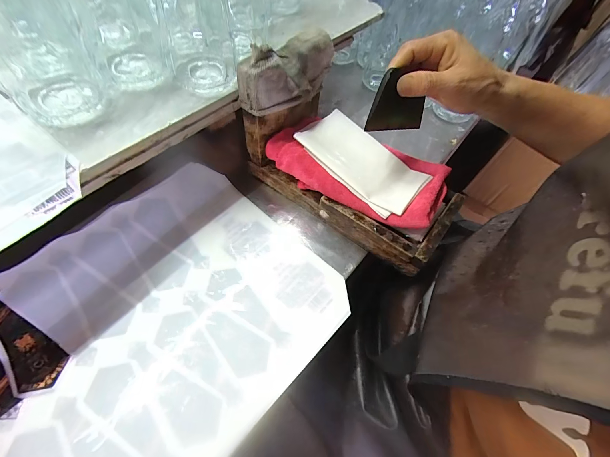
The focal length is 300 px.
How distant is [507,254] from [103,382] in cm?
35.9

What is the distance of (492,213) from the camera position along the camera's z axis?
0.808m

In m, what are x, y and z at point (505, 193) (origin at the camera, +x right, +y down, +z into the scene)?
(0.510, -0.088, 0.758)

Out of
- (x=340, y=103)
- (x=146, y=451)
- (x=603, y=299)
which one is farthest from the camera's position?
(x=340, y=103)

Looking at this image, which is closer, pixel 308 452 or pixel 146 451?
pixel 146 451

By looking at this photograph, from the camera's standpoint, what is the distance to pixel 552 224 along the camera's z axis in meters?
0.227

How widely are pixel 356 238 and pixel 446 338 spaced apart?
15.5cm

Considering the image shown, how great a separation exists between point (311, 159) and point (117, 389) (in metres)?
0.285

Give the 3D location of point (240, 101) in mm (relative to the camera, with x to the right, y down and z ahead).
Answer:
(-68, -134, 316)

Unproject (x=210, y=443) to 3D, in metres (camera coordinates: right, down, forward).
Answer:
(-0.075, 0.171, 0.239)

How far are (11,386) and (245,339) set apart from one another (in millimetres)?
191

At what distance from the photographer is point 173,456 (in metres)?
0.233

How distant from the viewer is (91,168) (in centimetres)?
24.2

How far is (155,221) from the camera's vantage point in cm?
34.4

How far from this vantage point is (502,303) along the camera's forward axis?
0.218 meters

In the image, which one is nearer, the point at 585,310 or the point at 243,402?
the point at 585,310

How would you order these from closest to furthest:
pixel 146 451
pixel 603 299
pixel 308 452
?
pixel 603 299 < pixel 146 451 < pixel 308 452

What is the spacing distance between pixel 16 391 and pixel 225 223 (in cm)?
22.9

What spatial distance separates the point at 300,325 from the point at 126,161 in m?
0.218

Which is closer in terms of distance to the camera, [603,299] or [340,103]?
[603,299]

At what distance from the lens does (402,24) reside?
0.506 metres

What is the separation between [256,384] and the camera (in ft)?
0.865

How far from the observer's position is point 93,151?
0.250 metres
